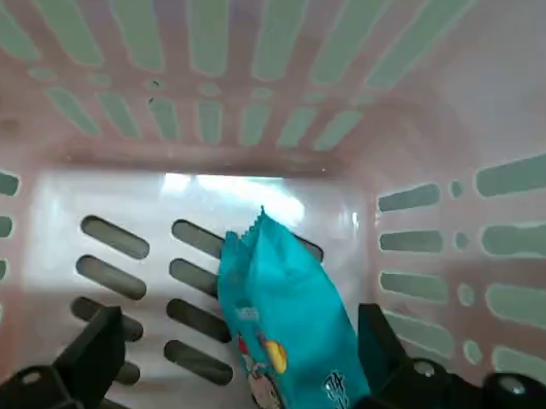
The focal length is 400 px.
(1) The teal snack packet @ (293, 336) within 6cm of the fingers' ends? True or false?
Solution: true
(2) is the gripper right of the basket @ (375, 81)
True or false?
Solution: false
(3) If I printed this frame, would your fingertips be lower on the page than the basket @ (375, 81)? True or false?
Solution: true
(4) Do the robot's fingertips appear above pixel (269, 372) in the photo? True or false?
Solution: true
